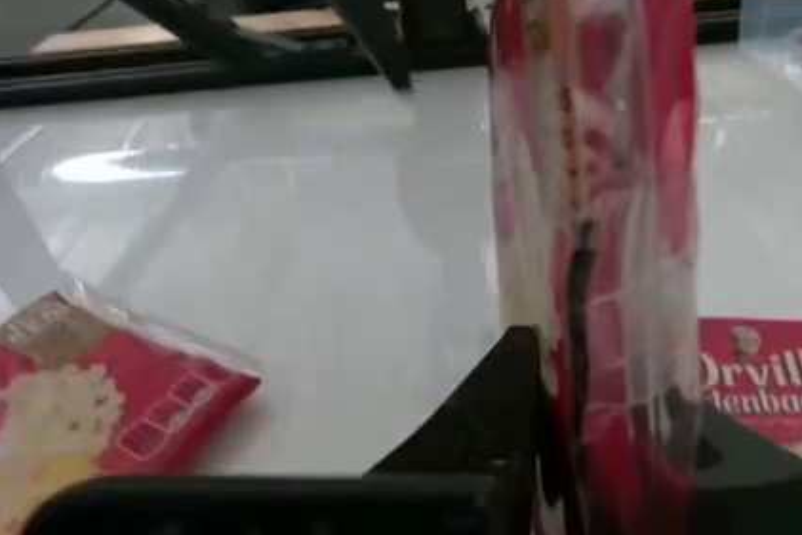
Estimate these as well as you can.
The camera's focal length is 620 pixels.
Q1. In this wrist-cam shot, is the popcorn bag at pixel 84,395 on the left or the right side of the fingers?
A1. left

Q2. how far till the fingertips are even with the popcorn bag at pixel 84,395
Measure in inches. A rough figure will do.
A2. 3

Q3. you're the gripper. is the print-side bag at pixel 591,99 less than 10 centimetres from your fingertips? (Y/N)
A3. Y

